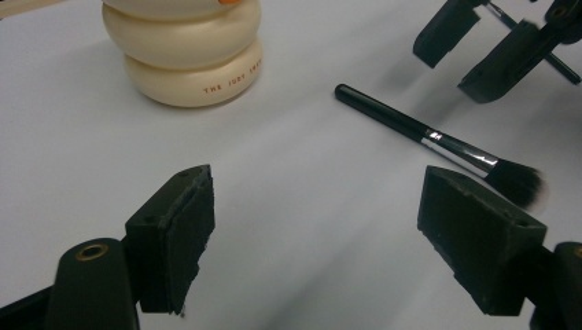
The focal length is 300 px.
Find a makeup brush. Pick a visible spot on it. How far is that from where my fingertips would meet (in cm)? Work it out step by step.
Where the fingertips would meet: at (316, 184), depth ≈ 11.4 cm
Makeup brush: at (514, 179), depth ≈ 18.4 cm
Ahead = object depth − fingertip depth = 18.4 − 11.4 = 7.0 cm
Right of the fingertips ≈ 12.9 cm
Down from the fingertips ≈ 0.1 cm
Straight-line distance = √(ahead² + right² + down²) = √(7.0² + 12.9² + 0.1²) = 14.7 cm
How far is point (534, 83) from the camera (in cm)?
26.3
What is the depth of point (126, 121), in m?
0.21
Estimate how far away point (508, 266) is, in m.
0.07
